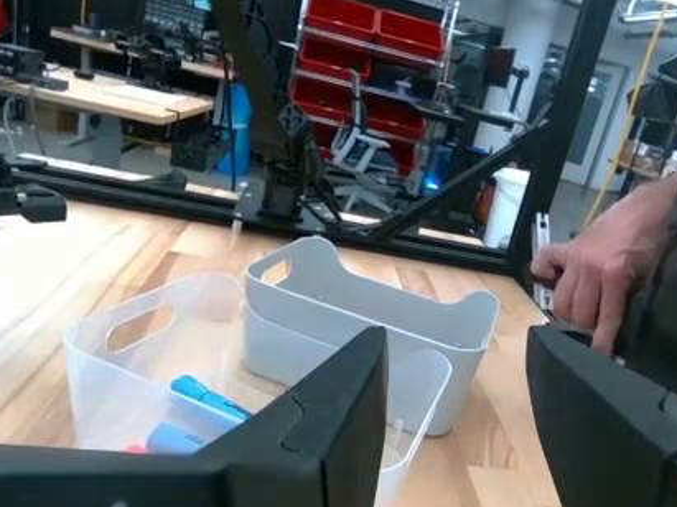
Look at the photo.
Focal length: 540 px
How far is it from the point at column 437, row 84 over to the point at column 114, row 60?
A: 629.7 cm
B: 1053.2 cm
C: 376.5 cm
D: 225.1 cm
D: 225.1 cm
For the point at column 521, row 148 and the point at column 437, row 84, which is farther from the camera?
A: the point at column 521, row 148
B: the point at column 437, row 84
B: the point at column 437, row 84
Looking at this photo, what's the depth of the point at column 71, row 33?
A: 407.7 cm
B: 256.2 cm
A: 407.7 cm
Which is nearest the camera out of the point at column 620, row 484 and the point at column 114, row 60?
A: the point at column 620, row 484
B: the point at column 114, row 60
A: the point at column 620, row 484
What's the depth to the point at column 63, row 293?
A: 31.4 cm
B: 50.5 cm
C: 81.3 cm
B: 50.5 cm
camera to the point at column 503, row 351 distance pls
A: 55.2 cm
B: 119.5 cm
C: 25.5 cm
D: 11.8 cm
A: 55.2 cm
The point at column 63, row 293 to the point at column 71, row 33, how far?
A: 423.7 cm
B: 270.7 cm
A: 423.7 cm
